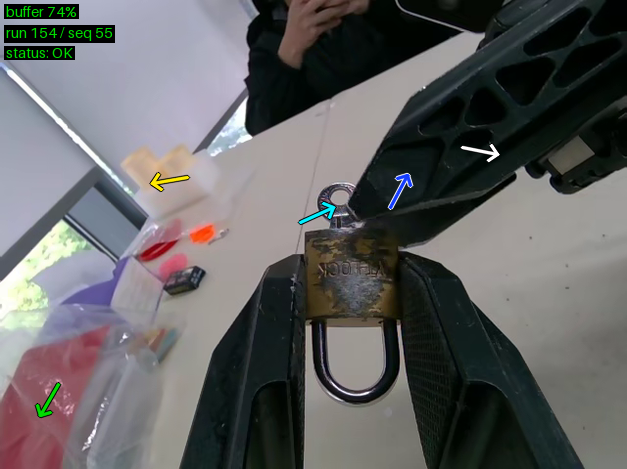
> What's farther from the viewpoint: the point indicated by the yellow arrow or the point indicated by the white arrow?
The point indicated by the yellow arrow.
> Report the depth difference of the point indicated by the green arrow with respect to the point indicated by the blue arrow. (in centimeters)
19.5 cm.
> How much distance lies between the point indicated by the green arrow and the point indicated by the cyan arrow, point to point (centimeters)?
31.1 cm.
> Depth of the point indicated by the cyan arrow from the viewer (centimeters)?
10.6 cm.
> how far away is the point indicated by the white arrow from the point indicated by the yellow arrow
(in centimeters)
64.0 cm.
